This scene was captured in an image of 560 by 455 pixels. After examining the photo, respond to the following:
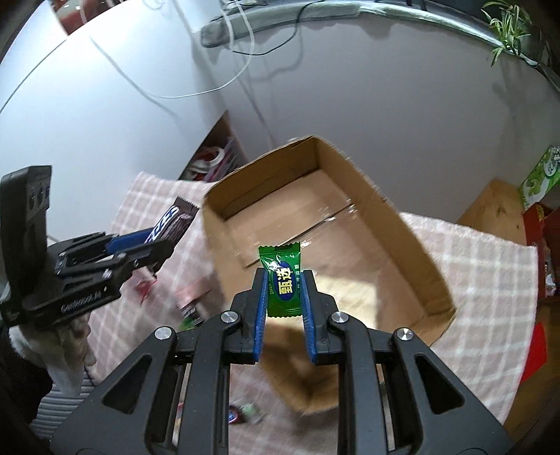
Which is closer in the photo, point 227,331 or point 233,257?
point 227,331

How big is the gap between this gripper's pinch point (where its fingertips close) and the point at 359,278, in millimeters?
126

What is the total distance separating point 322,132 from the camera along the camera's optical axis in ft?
2.095

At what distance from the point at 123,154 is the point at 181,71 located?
0.923ft

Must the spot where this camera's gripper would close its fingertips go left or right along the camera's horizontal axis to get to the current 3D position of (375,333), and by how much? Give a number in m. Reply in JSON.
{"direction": "right", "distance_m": 0.034}

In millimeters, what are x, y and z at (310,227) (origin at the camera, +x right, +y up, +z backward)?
(35, -7, -257)

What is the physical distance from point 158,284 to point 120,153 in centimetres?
31.8

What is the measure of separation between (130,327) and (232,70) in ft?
2.227

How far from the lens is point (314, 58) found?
418 millimetres

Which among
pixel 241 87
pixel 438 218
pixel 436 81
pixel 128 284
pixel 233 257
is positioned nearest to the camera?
pixel 233 257

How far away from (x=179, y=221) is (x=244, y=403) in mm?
218

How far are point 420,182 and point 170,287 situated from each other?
78.8 centimetres

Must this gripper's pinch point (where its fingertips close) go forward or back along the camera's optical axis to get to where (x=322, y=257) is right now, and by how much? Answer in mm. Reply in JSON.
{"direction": "forward", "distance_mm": 111}

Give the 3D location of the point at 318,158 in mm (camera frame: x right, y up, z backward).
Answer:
(51, 86, -280)

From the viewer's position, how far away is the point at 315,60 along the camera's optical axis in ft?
1.383

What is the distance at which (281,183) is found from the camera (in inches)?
11.55

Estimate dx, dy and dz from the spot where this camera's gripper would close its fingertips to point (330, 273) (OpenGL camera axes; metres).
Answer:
(0.053, -0.021, -0.101)

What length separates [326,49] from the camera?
0.383 m

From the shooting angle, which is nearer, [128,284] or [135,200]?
[128,284]

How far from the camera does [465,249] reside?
0.650 feet

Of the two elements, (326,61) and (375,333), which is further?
(326,61)

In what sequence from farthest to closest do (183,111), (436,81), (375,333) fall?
1. (183,111)
2. (436,81)
3. (375,333)

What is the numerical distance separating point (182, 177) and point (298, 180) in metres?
0.542

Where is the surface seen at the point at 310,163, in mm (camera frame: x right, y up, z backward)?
(41, 79, -285)

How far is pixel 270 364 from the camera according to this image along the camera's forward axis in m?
0.160

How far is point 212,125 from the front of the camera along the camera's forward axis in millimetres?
637

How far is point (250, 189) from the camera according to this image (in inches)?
11.04
